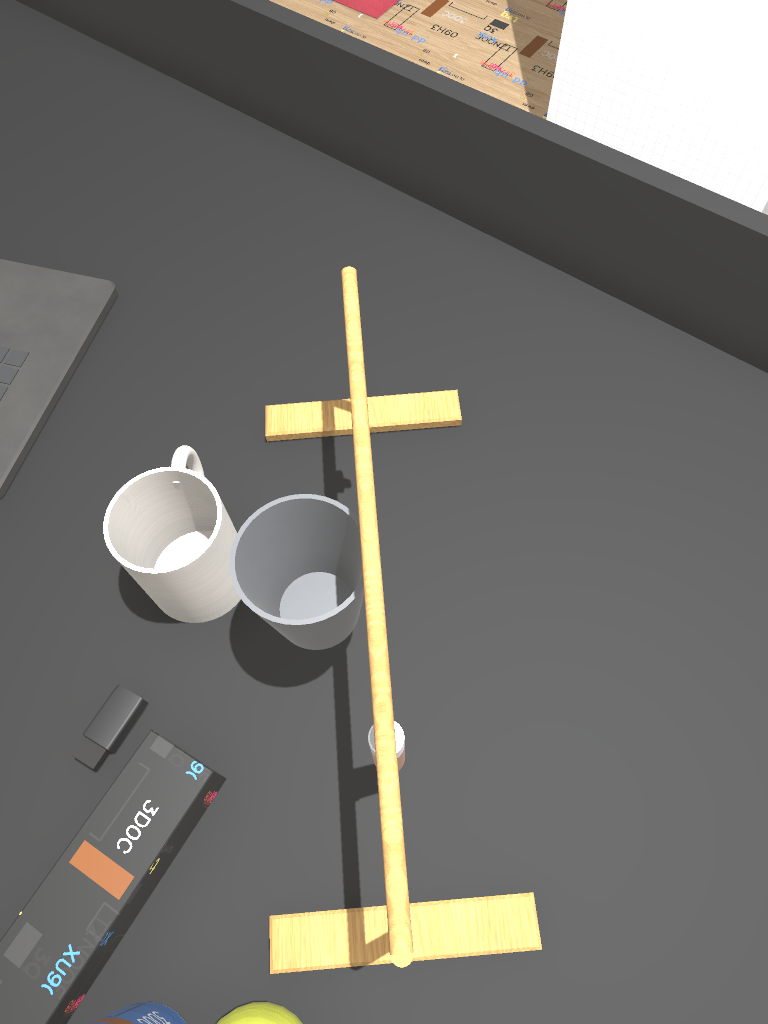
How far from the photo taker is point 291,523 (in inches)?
18.04

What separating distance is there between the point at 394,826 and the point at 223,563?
0.231 m

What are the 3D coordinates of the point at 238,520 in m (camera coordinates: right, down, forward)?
(-0.114, 0.007, 0.580)

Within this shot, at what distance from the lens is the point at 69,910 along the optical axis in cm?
42.9

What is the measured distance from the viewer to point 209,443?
24.14 inches

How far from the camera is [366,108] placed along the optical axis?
27.02 inches

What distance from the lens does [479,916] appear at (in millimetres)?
443

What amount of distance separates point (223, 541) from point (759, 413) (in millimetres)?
443

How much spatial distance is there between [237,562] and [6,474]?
280mm

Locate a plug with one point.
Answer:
[110,726]

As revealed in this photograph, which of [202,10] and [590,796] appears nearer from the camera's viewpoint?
[590,796]

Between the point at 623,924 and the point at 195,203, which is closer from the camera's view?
the point at 623,924

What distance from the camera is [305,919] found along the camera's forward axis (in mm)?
445

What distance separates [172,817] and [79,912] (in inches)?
2.73

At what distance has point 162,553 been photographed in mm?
565

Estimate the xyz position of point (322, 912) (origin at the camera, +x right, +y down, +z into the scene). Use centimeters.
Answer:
(-3.7, 24.1, 44.7)

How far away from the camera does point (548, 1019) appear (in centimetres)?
42.9

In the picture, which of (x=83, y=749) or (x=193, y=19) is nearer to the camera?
(x=83, y=749)
